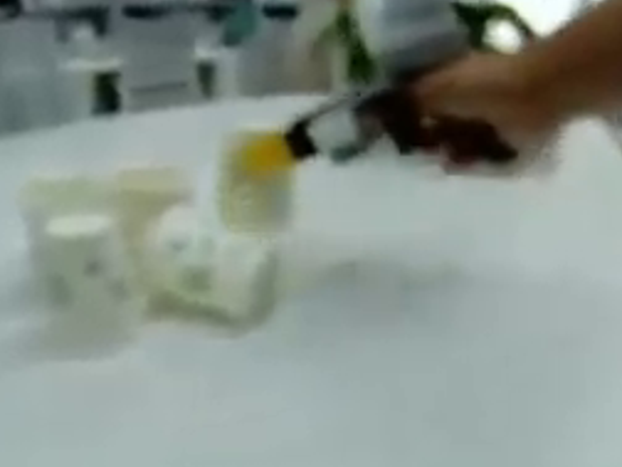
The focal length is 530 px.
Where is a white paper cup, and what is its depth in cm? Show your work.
Position in the image: (211, 270)
Edge pixels: (195, 309), (226, 230)
Apparent size = √((226 − 195)² + (309 − 230)²) = 85 px
True size ≈ 5.8 cm
Depth = focal length × true size ÷ apparent size = 530 × 5.8 ÷ 85 = 36.2 cm
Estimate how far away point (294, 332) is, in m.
0.371
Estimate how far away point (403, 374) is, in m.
0.334
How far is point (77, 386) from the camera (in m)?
0.308
